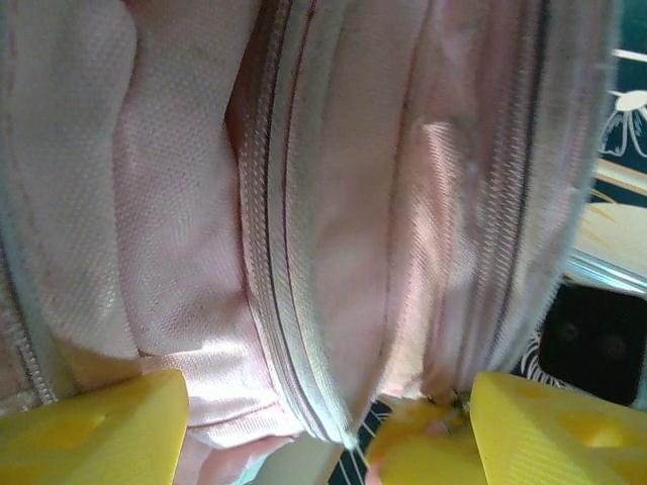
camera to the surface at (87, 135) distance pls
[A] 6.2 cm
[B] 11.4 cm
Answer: A
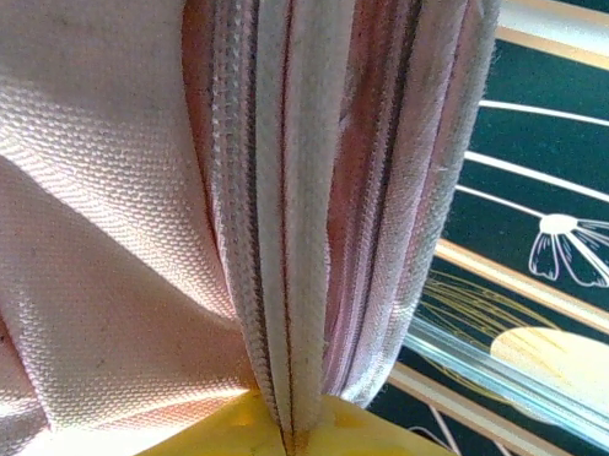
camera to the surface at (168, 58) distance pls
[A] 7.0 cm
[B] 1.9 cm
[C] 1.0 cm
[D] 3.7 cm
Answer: A
